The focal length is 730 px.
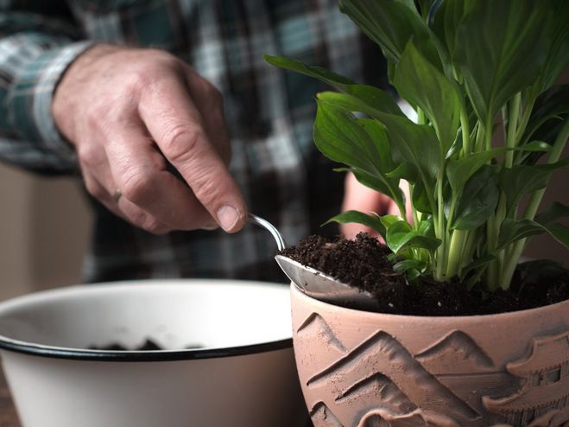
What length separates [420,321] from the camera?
0.34 metres

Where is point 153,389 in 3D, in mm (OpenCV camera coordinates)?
(-82, 109, 452)

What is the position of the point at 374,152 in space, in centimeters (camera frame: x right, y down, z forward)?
(5, -3, 39)

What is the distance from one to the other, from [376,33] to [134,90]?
24 cm

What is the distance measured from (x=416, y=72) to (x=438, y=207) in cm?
9

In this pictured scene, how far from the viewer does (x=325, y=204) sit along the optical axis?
3.08 ft

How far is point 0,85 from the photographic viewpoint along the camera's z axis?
0.85m

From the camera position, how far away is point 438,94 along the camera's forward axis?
343 mm

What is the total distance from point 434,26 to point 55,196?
1.45 meters

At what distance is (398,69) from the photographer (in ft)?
1.09

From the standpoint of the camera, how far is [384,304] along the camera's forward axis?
358 mm

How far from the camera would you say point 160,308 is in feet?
2.08

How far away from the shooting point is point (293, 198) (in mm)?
913

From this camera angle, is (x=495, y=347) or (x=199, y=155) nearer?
(x=495, y=347)

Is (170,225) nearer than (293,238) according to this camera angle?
Yes

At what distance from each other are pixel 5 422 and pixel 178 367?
0.24 meters

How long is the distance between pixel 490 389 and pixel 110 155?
321mm

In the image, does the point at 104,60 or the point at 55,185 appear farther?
the point at 55,185

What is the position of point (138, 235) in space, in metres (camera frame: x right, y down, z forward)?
(-0.19, 0.03, 0.95)

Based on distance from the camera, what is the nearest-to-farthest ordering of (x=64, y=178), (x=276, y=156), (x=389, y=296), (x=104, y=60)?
(x=389, y=296)
(x=104, y=60)
(x=276, y=156)
(x=64, y=178)

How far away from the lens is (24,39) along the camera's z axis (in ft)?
2.90

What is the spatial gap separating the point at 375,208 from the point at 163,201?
21 centimetres

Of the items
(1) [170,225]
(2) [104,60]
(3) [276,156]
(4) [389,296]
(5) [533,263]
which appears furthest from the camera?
(3) [276,156]
